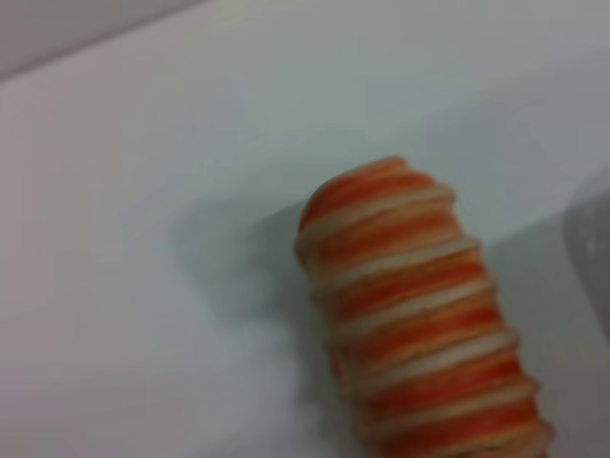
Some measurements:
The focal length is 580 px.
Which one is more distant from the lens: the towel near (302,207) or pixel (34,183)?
can't see any towel

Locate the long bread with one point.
(419,325)

